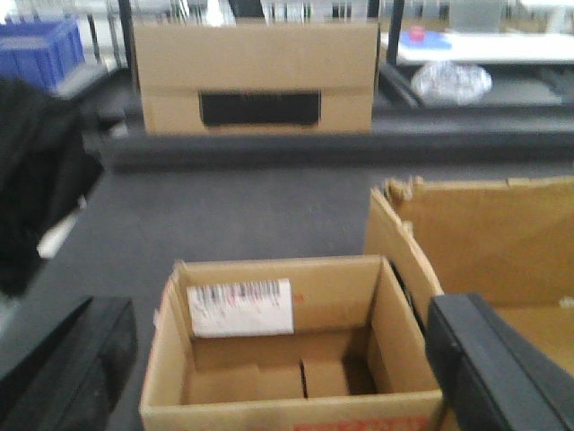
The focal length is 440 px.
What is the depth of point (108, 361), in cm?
8.9
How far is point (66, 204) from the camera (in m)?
1.098
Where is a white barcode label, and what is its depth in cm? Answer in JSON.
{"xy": [240, 305], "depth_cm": 42.0}
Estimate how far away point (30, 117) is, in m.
1.058
